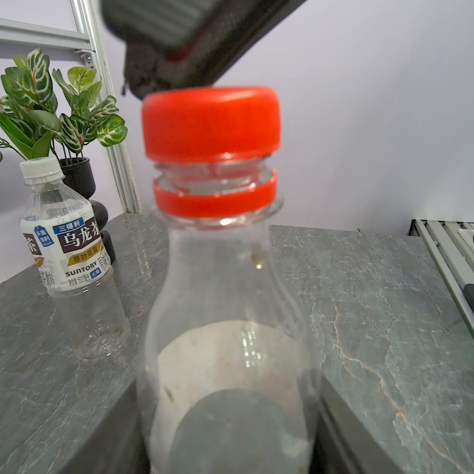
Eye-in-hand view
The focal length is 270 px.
Operator: With the wrist camera held in place, toward which side should the shorter bottle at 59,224 be moved to centre it horizontally in the image?
Options: left | right
Robot: right
Operator: Down or up in the picture: which way must the shorter bottle go to end up at the red cap at 206,124?
Options: down | up
Robot: up
Operator: With respect to the white cap at 40,170, where is the red cap at 206,124 in depth from the camera: farther or closer?
Options: closer | farther
Robot: closer
Operator: To be horizontally centred in the wrist-camera photo, does the white cap at 40,170 need to move right or left?
Options: right | left
Robot: right
Operator: To reach the shorter bottle, which is stationary, would the red cap at 206,124 move closer to the camera or farther from the camera?
Options: closer | farther
Robot: farther
